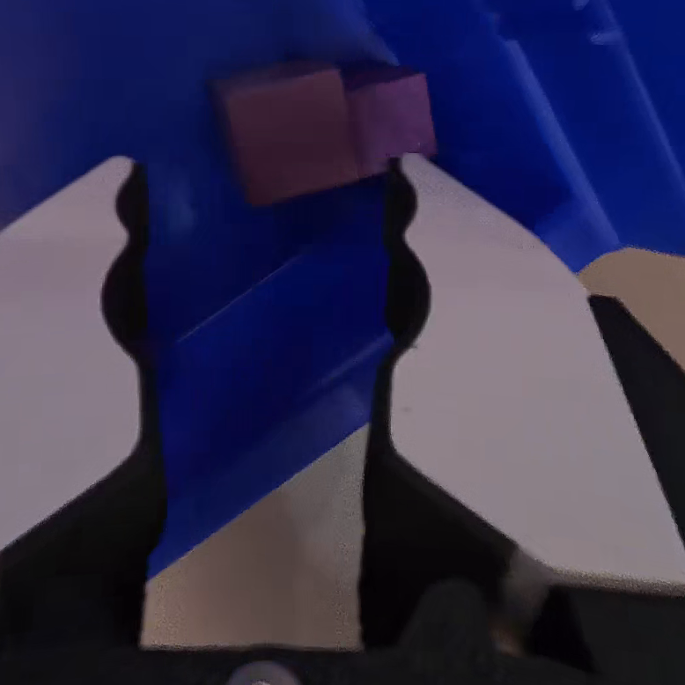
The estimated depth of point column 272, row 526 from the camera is two hundred twenty-four millimetres.
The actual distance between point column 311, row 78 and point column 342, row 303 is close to fifty-two millimetres.
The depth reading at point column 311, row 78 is one hundred thirty-eight millimetres.
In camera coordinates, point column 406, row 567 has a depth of eighty-one millimetres.
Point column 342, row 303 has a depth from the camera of one hundred sixty-four millimetres.
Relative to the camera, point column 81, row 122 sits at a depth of one hundred fifty-three millimetres.
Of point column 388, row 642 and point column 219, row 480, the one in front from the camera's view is point column 219, row 480.
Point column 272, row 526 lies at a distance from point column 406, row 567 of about one hundred forty-nine millimetres.
